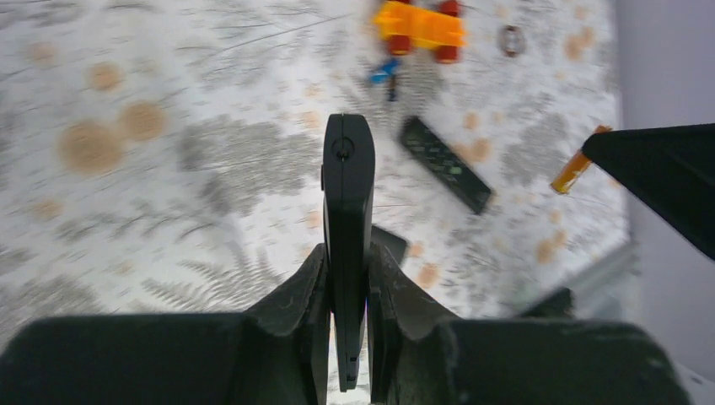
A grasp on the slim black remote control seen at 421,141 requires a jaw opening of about 0.04m.
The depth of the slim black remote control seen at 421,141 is 0.40m.
